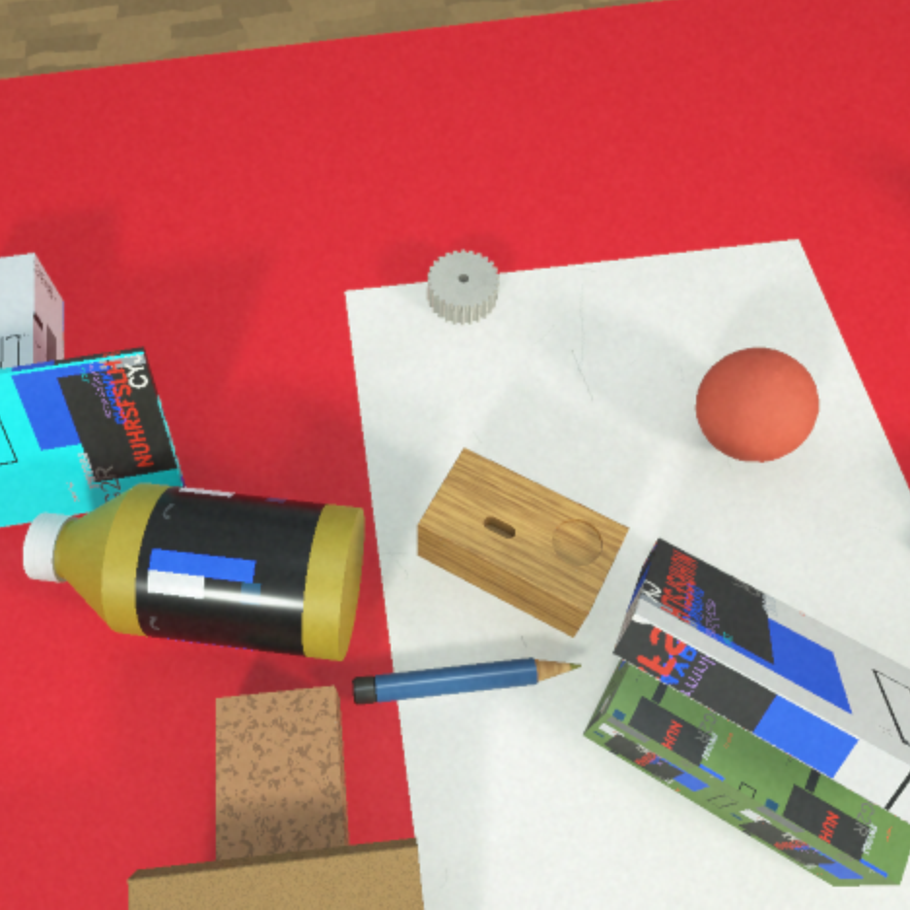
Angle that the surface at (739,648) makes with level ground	50°
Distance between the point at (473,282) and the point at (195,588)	9.0 in
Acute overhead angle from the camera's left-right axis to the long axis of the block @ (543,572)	28°
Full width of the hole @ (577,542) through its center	0.9 in
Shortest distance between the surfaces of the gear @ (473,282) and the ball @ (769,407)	4.7 in
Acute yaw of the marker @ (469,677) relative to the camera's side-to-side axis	8°
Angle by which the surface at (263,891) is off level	16°
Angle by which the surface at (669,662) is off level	40°
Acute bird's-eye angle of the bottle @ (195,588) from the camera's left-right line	6°
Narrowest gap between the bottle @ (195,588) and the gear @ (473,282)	5.4 in
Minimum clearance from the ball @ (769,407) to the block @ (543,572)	2.9 in
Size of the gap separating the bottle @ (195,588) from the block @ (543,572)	1.0 in
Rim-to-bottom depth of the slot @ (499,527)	0.4 in
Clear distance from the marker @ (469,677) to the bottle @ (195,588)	0.4 in
